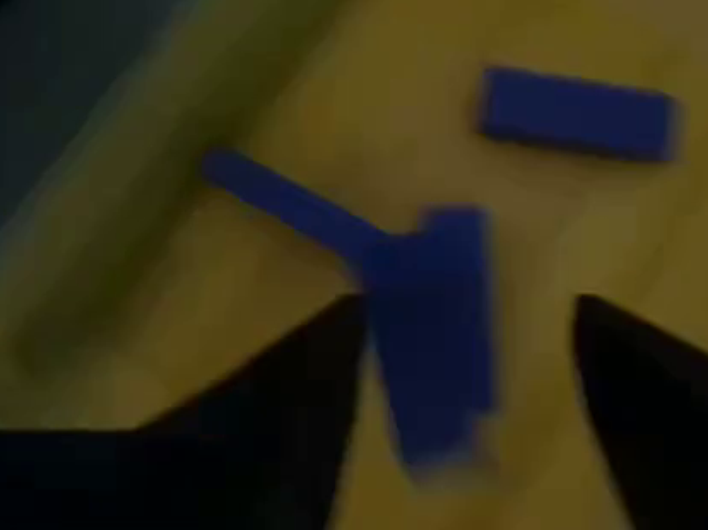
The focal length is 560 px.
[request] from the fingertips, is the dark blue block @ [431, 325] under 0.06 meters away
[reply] no
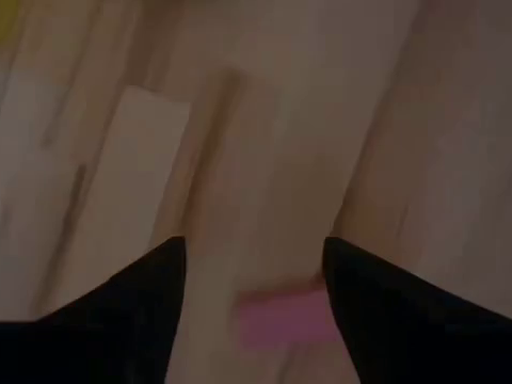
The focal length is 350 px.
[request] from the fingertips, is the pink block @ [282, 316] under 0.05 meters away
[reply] no
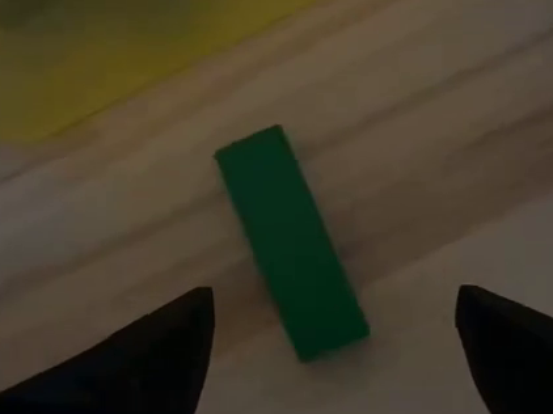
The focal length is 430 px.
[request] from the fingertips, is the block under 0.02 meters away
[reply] no
